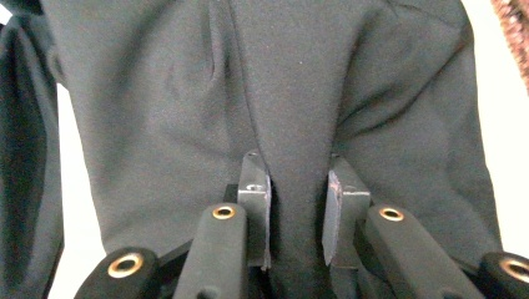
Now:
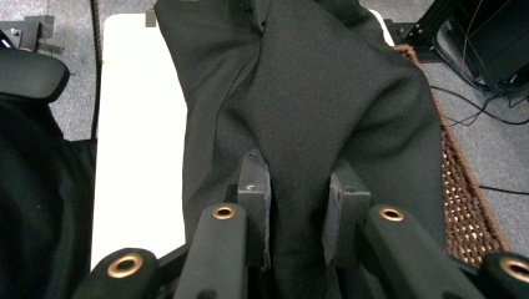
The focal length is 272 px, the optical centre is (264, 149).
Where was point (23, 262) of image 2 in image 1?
out of view
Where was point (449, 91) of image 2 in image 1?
out of view
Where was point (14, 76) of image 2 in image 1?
out of view
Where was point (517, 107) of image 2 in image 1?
out of view
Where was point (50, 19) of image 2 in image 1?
out of view
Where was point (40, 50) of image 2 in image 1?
out of view
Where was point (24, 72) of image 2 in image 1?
out of view
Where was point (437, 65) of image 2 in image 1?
out of view
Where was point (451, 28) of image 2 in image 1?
out of view
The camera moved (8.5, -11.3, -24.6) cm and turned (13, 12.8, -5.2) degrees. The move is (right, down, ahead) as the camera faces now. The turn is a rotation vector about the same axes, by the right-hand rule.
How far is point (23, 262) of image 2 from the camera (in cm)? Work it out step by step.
In image 1: out of view, so can't triangulate
Depth by eye ≈ 36.8 cm
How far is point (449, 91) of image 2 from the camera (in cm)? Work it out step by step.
In image 1: out of view, so can't triangulate
Depth by eye ≈ 143.7 cm
